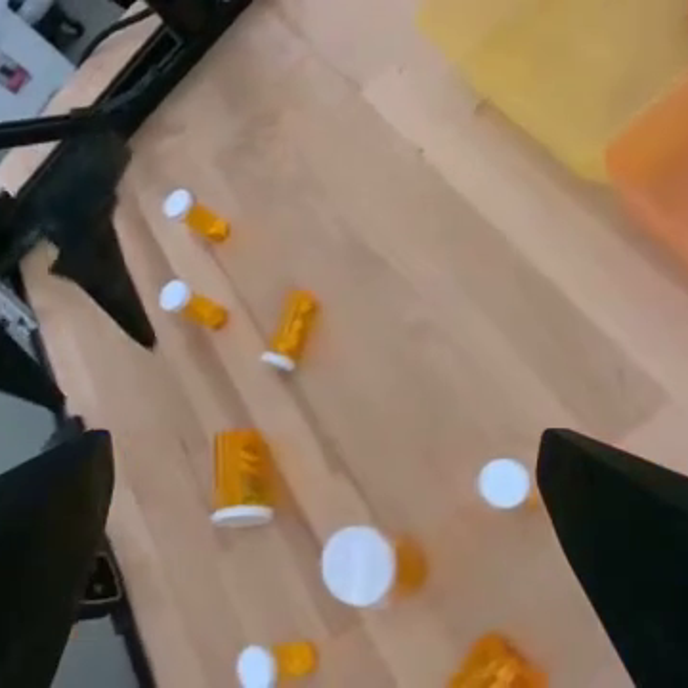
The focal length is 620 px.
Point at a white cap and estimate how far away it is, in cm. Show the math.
Pixel: (358, 555)
Opposite edges: (359, 526), (359, 606)
Size in pixels = 606 − 526 = 80 px
Physical size ≈ 4.4 cm
Distance = focal length × physical size / size in pixels = 620 × 4.4 / 80 = 34.1 cm
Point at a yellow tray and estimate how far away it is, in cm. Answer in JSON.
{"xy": [570, 60], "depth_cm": 43.3}
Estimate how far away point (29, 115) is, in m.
2.328
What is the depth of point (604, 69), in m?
0.417
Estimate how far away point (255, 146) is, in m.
0.590
